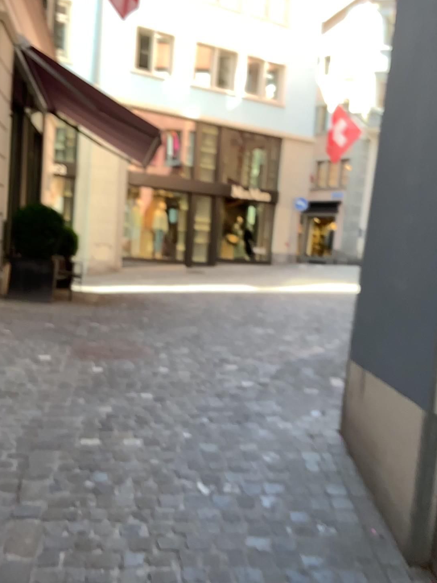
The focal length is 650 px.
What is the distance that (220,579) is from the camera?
2278 mm

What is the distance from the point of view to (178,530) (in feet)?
8.37

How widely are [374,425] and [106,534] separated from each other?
4.35 feet

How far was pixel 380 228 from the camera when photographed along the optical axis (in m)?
3.21

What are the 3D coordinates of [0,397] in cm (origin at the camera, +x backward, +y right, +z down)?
(-387, -130, 64)

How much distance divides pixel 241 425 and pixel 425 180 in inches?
67.2

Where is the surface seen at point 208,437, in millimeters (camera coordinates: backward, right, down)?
(-3464, -53, 778)

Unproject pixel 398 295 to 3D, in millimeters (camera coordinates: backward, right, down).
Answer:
(-2889, 795, 17)

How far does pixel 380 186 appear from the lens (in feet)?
10.5

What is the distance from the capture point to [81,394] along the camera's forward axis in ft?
13.3

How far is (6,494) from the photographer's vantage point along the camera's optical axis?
2712 mm

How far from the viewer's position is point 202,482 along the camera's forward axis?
2953mm

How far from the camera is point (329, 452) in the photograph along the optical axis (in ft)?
11.0

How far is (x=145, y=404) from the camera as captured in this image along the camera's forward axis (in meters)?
3.95

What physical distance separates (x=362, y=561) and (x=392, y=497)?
0.38 metres

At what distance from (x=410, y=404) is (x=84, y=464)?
1516mm
